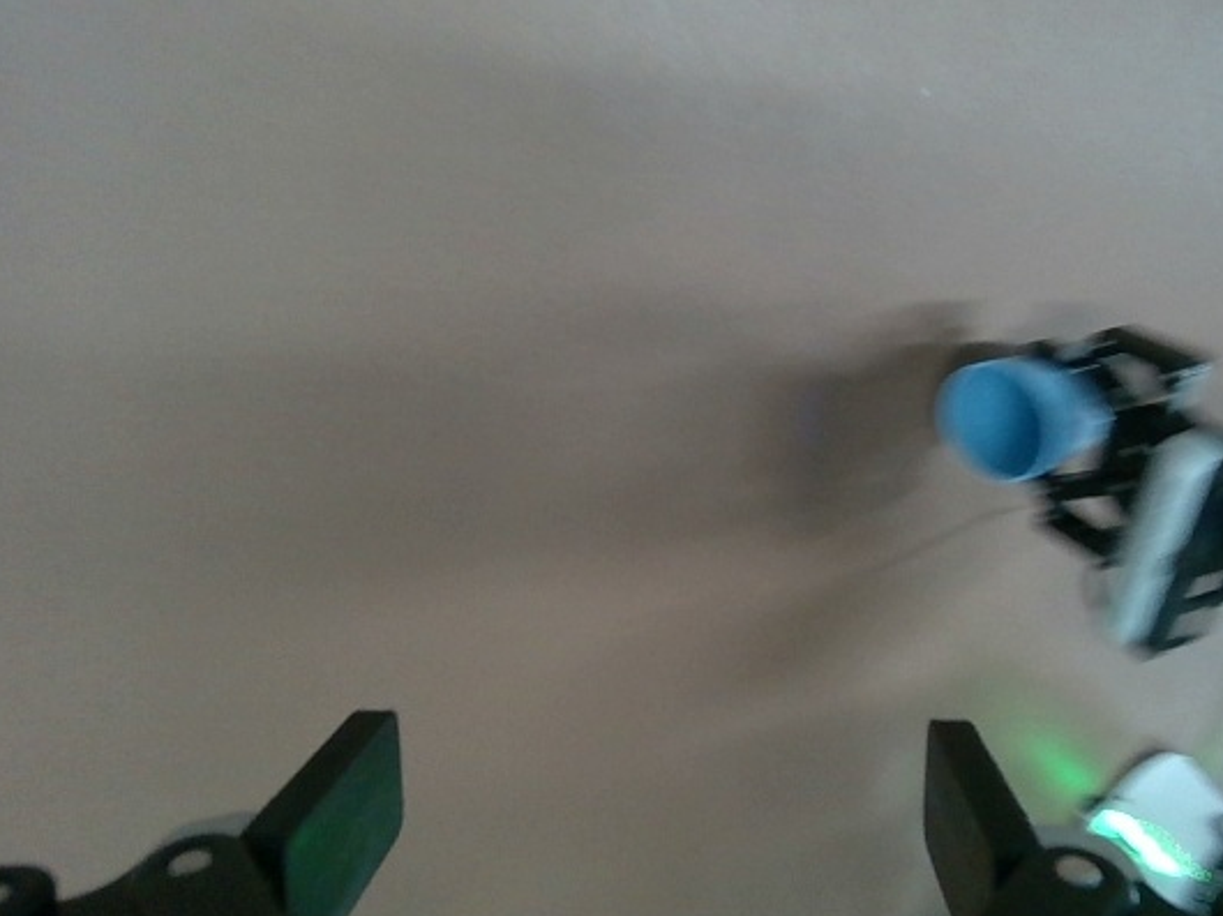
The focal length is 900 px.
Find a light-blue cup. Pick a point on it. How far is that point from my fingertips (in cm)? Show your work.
Where the fingertips would meet: pixel (664, 768), depth: about 16.4 cm
Light-blue cup: pixel (1018, 414), depth: about 50.9 cm
Forward = object depth - fingertip depth = 50.9 - 16.4 = 34.5 cm
Right of the fingertips: about 18.0 cm
Down from the fingertips: about -7.1 cm
Straight-line distance = sqrt(forward^2 + right^2 + down^2) = sqrt(34.5^2 + 18.0^2 + (-7.1)^2) = 39.6 cm
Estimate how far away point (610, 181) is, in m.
0.450
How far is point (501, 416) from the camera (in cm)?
47.1
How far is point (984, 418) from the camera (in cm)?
52.8
